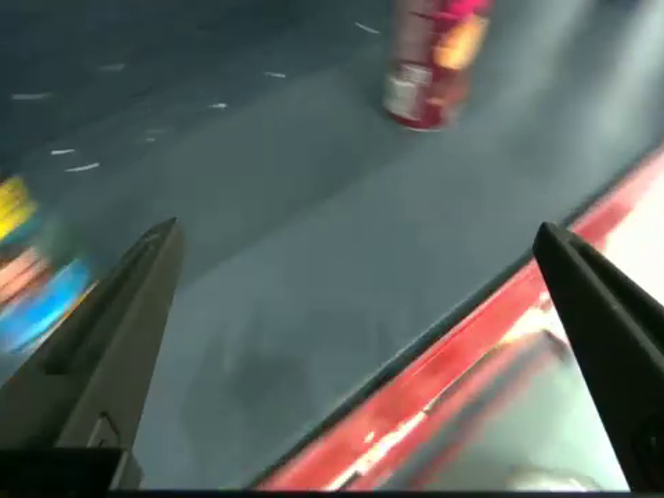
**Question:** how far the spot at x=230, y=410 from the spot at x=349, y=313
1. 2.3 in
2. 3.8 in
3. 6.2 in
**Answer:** 2

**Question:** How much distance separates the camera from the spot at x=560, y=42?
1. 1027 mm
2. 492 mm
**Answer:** 2

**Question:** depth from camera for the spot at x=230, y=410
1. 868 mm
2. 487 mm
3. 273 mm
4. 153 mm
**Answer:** 3

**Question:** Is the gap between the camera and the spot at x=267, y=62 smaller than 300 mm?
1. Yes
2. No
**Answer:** 2

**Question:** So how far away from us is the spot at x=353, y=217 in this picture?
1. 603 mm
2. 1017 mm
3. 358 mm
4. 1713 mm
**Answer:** 3

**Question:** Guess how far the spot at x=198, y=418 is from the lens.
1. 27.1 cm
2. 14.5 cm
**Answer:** 1

